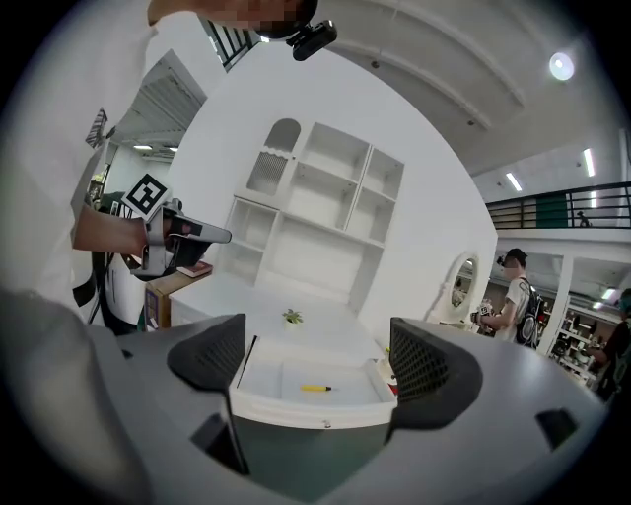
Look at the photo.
Estimate how far from the lens the small green plant at pixel 293,317 is.
a. 58.3 centimeters
b. 119.8 centimeters
c. 28.3 centimeters
Answer:
a
Let me know how far beyond the spot at pixel 273,245 the spot at pixel 402,316 sits along the viewing direction.
a. 70.5 centimeters
b. 38.0 centimeters
c. 20.5 centimeters
d. 130.7 centimeters
Answer:
c
In terms of depth, which comes first from the camera: the spot at pixel 397,130 or the white desk at pixel 267,301?
a. the spot at pixel 397,130
b. the white desk at pixel 267,301
Answer:
b
Estimate depth: the spot at pixel 434,310.
a. 36.3 centimeters
b. 20.4 centimeters
c. 115.5 centimeters
d. 64.8 centimeters
Answer:
c
How far is the spot at pixel 327,314 from where the picture was taken?
a. 10.7 centimeters
b. 43.1 centimeters
c. 21.4 centimeters
d. 86.7 centimeters
Answer:
d
